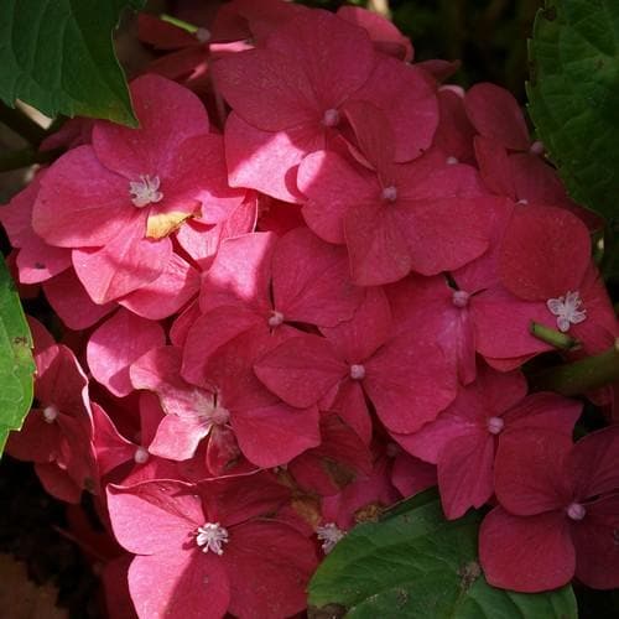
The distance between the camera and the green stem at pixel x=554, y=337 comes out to 29.2 centimeters.
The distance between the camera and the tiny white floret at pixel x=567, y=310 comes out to 30.1 centimeters.
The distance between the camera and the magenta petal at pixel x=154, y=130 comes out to 31.4 centimeters.
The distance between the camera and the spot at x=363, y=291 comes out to 29.7 centimeters.
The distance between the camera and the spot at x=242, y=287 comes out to 29.7 centimeters.
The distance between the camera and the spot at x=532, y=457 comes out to 29.5 centimeters.
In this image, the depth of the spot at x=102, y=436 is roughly 30.8 centimeters.
